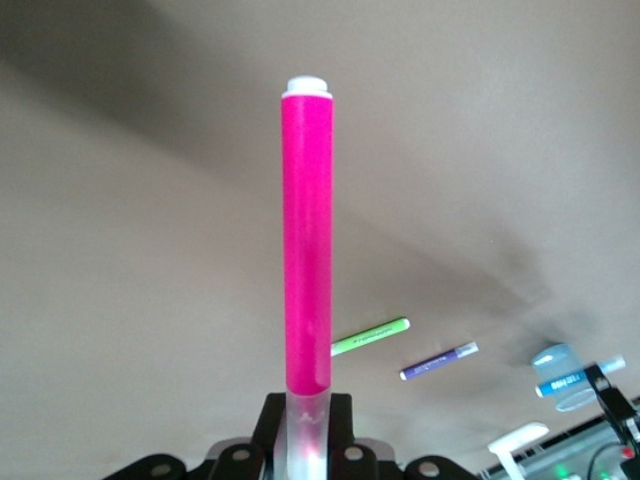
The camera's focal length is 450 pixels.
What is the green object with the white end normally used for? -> Writing or drawing
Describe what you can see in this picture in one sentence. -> A bright pink marker stands upright between your black gripper fingers, with green, purple and blue markers and a clear blue cup-like object on a pale surface beyond it.
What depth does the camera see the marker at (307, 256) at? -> approx. 4.9 inches
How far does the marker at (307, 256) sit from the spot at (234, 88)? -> approx. 8.7 inches
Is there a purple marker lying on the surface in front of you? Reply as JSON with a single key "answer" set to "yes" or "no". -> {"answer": "yes"}
